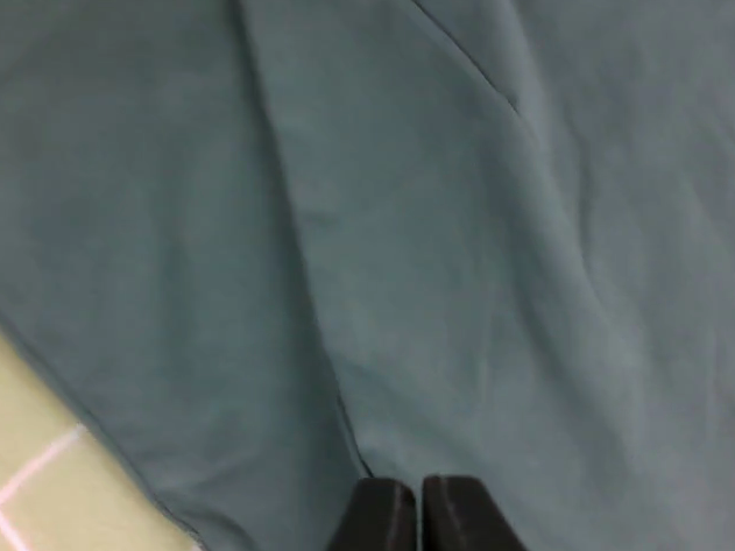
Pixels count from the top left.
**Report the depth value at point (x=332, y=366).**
The distance from the camera to point (x=332, y=366) is 28.7 centimetres.

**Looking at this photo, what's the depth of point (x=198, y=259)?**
In this image, the depth of point (x=198, y=259) is roughly 31.2 centimetres.

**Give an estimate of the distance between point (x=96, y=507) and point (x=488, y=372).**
Between point (x=96, y=507) and point (x=488, y=372), the distance is 11.4 centimetres.

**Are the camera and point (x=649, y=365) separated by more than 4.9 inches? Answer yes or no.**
yes

